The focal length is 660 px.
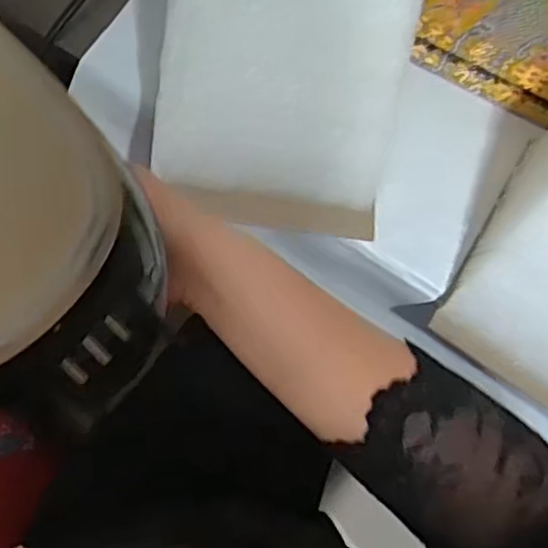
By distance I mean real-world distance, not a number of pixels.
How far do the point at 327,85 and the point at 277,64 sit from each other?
0.119 feet

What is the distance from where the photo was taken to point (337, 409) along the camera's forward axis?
379 millimetres

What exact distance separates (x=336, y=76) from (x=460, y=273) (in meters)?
0.16

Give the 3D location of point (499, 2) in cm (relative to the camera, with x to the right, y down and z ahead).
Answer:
(14.7, -18.2, 45.6)

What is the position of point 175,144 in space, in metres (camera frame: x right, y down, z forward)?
(-0.069, -0.091, 0.449)

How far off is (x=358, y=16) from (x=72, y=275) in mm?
298

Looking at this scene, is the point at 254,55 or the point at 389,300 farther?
the point at 389,300

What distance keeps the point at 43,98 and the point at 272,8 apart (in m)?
0.26

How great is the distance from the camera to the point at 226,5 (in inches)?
16.54

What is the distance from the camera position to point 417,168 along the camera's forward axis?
509mm

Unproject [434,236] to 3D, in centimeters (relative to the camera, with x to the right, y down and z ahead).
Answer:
(10.8, -3.1, 50.1)

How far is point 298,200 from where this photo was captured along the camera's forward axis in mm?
481

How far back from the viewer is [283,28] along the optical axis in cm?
43.3

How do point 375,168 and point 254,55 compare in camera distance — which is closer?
point 254,55

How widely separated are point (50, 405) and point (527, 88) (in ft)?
1.67

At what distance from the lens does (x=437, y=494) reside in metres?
0.38

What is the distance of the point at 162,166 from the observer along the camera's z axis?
1.482ft

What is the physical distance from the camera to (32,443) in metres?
0.66

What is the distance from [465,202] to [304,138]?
0.13 meters

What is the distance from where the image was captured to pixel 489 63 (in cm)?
50.8
